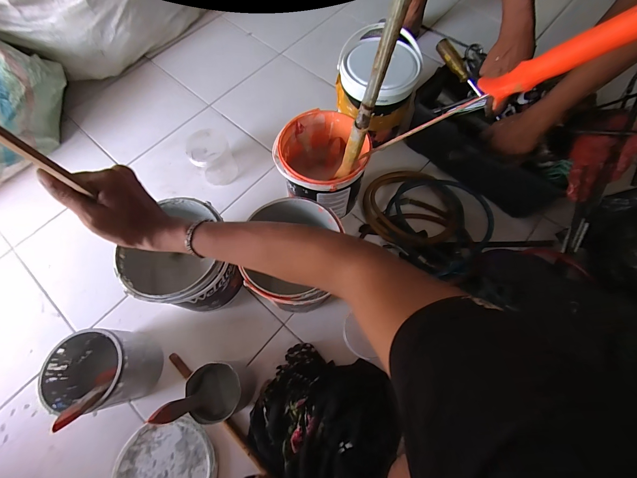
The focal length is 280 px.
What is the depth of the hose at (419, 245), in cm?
64.1
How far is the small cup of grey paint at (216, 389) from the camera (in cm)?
49.2
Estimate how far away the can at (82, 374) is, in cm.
50.0
